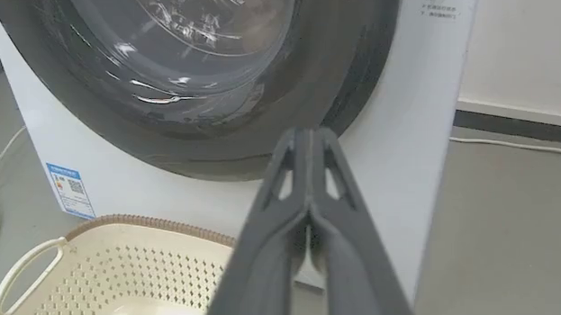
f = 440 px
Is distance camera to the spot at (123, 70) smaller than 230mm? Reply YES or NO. NO
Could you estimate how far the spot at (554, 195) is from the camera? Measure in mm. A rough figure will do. About 832mm
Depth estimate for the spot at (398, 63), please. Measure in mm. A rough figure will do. About 409mm
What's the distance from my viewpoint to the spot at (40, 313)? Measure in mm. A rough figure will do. About 569mm
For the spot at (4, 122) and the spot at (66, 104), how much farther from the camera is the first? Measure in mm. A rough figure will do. About 553mm
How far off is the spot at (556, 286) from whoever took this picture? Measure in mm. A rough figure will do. About 680mm
